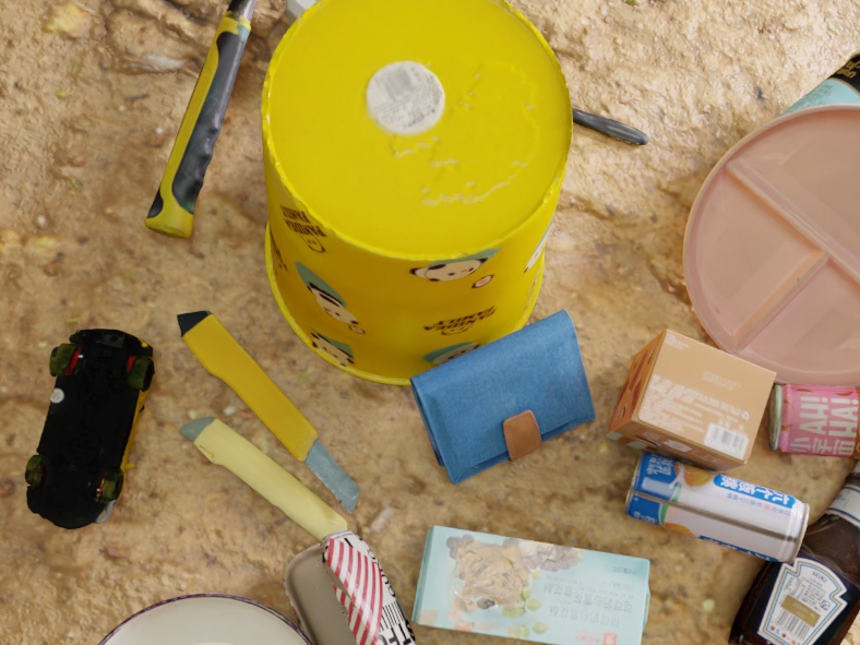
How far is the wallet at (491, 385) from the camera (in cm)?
77.3
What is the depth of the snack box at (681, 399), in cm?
78.5
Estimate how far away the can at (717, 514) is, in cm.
78.0
